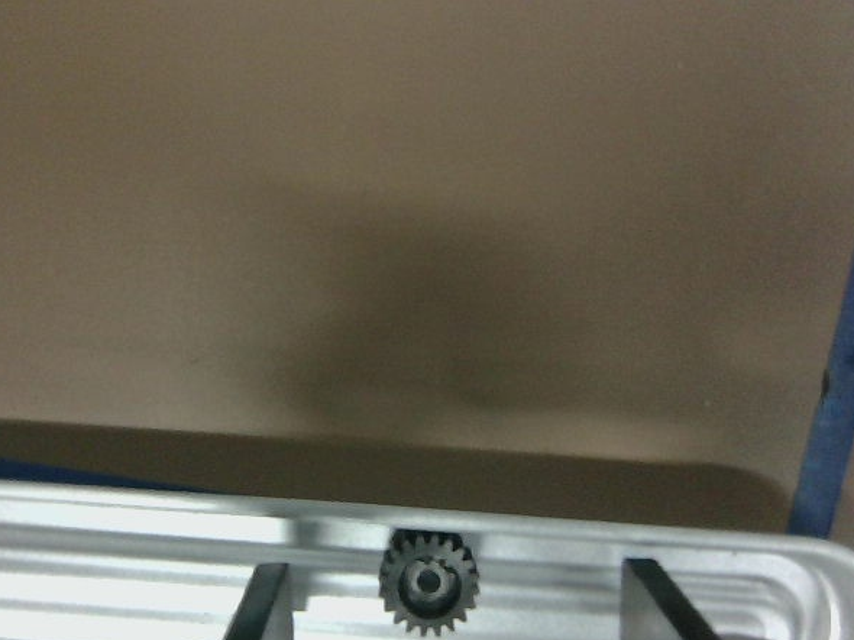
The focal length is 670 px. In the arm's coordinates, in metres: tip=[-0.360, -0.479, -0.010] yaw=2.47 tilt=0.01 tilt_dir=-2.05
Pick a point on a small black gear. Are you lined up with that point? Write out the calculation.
Small black gear: pixel (427, 577)
Going straight down, the gripper lands at: (453, 588)
Error right in the image ≈ -0.006 m
Error up in the image ≈ 0.009 m
Image right, in the arm's axes = (cos(yaw), sin(yaw)) = (cos(2.47), sin(2.47)) = (-0.783, 0.622)
Image up, in the arm's axes = (-sin(yaw), cos(yaw)) = (-0.622, -0.783)
Move = error right × image right + error up × image up = -0.006 × (-0.783, 0.622) + 0.009 × (-0.622, -0.783) = (-0.001, -0.011) m
New position = tip + move = (-0.360, -0.479) + (-0.001, -0.011) = (-0.361, -0.490) m
Distance to move = √((-0.001)² + (-0.011)²) = 0.011 m
Lined up (within 0.02 m)? 0.011 < 0.02, so yes
